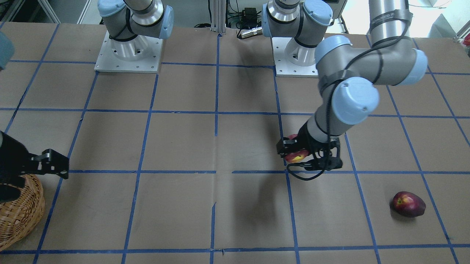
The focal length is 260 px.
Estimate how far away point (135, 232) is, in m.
0.747
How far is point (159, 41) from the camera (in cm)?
112.2
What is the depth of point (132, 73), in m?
1.043
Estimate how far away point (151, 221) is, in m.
0.767
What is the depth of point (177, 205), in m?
0.796
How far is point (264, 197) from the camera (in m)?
0.818
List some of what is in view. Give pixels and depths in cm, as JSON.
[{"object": "dark red apple", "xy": [407, 204], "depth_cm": 76.1}, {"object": "black power adapter", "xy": [249, 14], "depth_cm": 223.3}, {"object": "aluminium frame post", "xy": [218, 7], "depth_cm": 108.6}, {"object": "silver cylindrical connector", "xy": [254, 31], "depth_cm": 117.9}]
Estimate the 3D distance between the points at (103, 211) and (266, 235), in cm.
49.5
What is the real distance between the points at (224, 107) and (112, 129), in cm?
41.2
